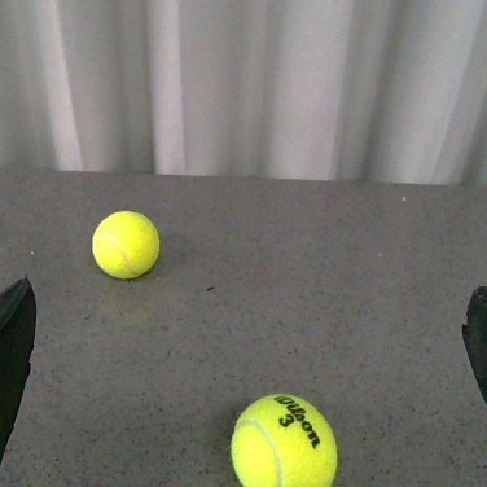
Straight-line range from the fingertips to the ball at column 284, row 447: 9.7 inches.
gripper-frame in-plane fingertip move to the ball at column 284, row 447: Right by 1.6 inches, down by 8.6 inches.
